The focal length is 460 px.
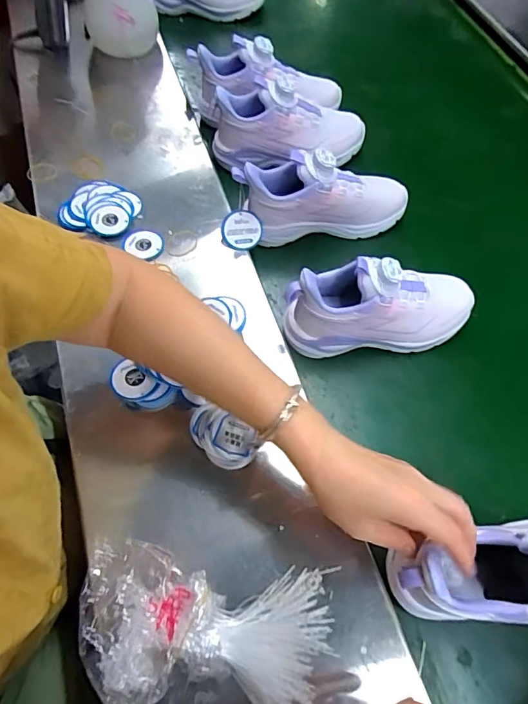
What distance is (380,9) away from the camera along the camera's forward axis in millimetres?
971

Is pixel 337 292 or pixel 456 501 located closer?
pixel 456 501

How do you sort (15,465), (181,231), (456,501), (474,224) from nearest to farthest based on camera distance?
(15,465)
(456,501)
(181,231)
(474,224)

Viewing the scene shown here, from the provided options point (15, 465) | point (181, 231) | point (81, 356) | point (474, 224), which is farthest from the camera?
point (474, 224)

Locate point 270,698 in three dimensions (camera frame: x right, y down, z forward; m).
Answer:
(0.005, 0.264, 0.353)

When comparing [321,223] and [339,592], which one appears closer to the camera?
[339,592]

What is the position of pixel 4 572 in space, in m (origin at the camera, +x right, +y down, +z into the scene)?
(-0.180, 0.153, 0.322)

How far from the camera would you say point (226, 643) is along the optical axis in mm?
368

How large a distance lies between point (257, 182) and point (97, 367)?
0.277 meters

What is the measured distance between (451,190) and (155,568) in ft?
2.123

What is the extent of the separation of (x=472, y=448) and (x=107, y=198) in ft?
1.706

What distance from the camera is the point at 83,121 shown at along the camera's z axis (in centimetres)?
66.8

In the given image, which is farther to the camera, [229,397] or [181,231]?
[181,231]

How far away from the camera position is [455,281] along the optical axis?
541 mm

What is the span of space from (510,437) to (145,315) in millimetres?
399

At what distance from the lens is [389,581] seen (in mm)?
409

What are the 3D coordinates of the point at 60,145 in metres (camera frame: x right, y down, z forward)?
(-0.283, -0.288, 0.645)

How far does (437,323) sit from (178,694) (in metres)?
0.431

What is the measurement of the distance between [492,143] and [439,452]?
1.677 ft

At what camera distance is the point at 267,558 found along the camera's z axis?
0.413m

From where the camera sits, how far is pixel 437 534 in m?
0.325

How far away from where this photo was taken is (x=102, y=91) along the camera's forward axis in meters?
0.686

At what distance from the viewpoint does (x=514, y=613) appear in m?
0.345
